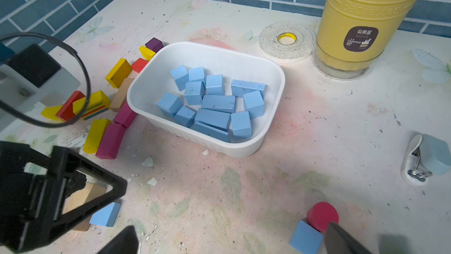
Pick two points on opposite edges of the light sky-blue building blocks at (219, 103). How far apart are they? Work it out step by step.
Physical size ≈ 6.3 cm
Opposite edges: (202, 103), (235, 104)
Size in the image = √((235 − 202)² + (104 − 103)²) = 33 px
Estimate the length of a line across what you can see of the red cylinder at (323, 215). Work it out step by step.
Physical size ≈ 3.4 cm
Opposite edges: (311, 226), (334, 207)
Size in the image = √((334 − 311)² + (226 − 207)²) = 30 px
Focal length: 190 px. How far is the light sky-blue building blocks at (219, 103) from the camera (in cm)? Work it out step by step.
Depth = focal length × physical size / size in the image = 190 × 6.3 / 33 = 36.3 cm
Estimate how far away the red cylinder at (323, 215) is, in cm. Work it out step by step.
Depth = focal length × physical size / size in the image = 190 × 3.4 / 30 = 21.5 cm
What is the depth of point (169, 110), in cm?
34.2
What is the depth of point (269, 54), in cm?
41.3
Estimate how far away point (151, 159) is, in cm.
32.9
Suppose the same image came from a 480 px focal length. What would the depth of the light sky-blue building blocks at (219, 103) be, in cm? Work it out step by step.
Depth = focal length × physical size / size in the image = 480 × 6.3 / 33 = 91.6 cm
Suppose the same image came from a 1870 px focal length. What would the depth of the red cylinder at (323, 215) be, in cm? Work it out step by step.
Depth = focal length × physical size / size in the image = 1870 × 3.4 / 30 = 211.9 cm
